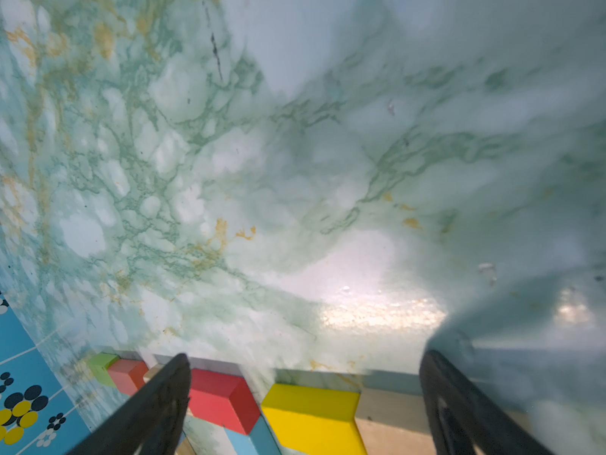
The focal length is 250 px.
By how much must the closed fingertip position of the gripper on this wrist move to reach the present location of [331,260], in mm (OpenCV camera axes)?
(13, -37, 7)

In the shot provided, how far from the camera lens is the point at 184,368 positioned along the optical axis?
9.1 cm

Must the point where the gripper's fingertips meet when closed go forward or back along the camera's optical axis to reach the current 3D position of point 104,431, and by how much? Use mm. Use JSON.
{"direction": "back", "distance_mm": 37}

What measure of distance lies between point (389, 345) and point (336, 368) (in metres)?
0.032

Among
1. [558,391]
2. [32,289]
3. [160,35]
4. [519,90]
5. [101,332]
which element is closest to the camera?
[519,90]

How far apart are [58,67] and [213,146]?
4.77 inches

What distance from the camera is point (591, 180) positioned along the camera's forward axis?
62mm

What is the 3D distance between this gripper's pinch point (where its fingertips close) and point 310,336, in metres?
0.028

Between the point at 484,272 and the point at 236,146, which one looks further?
the point at 236,146

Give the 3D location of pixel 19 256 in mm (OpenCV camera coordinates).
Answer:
(-373, 35, 328)

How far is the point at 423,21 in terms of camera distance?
6.5 cm

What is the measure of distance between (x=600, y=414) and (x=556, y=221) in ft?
0.198

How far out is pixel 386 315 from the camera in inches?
3.96

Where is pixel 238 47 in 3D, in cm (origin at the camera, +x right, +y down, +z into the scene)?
(-2.3, -6.0, 9.0)

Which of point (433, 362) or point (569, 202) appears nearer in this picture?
point (569, 202)

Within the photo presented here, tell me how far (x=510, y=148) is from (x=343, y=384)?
0.370 feet

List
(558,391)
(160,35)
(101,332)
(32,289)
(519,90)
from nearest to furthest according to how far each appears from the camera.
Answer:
(519,90) → (558,391) → (160,35) → (101,332) → (32,289)

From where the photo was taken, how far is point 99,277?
0.741ft

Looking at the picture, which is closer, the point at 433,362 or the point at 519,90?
the point at 519,90

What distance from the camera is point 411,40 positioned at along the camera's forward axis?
0.068 metres

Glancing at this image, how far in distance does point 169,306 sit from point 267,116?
15.1 centimetres

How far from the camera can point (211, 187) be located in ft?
0.395

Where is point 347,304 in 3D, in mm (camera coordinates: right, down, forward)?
(19, 30, 107)

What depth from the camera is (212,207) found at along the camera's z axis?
125 mm

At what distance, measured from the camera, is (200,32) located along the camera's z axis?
0.095 metres

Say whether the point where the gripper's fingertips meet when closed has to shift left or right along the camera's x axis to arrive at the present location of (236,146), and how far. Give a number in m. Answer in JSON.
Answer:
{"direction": "left", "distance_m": 0.027}
